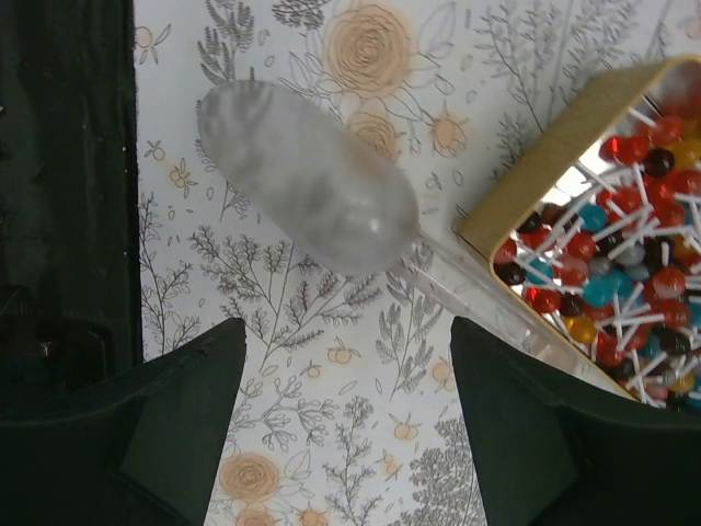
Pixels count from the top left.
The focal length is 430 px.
What's the depth to the surface at 512,141? A rough figure will do. Answer: 22 cm
What's the range from the camera to the surface at 397,500? A rough figure will do. Answer: 29 cm
depth from camera for the surface at 471,343
A rough figure will do. Answer: 12 cm
Which is further into the scene, the surface at 549,498 or the surface at 495,350? Answer: the surface at 495,350
Estimate the distance from the camera to the surface at 292,446. A rough figure will do. Answer: 27 cm
Quick one: depth of the surface at 644,343? A rough figure will do. Answer: 24 cm
What is the Euclidean distance between the surface at 471,343 and the surface at 512,141? A rough figure will do. Answer: 14 cm
